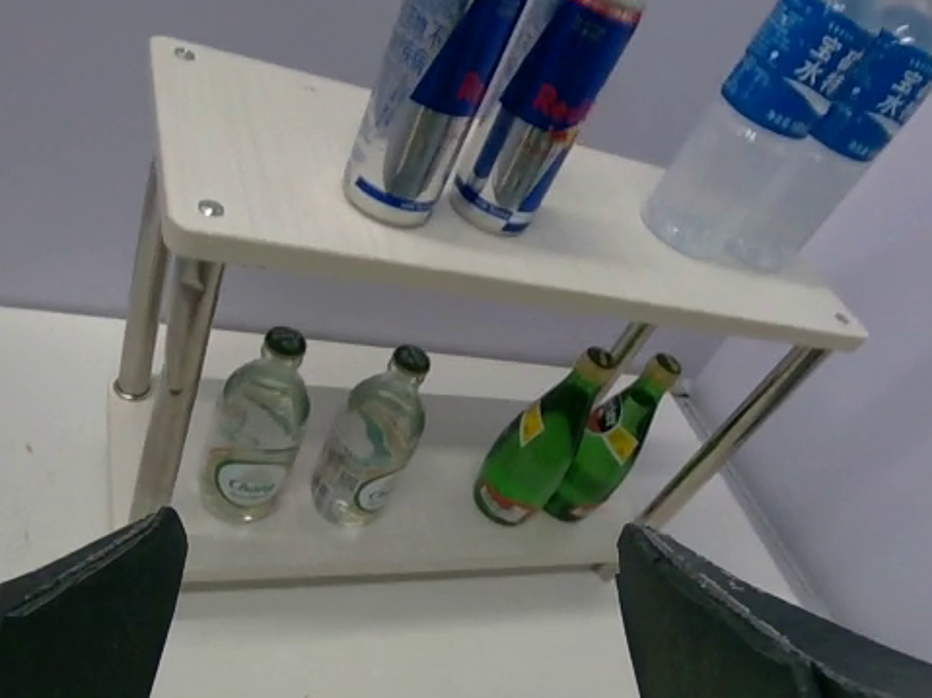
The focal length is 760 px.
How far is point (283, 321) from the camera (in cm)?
83.3
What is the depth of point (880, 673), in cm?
7.8
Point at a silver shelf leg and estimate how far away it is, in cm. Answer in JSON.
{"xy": [195, 280], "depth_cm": 37.2}
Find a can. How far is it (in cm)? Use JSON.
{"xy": [456, 22], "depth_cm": 33.3}
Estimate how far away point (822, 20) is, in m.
0.428
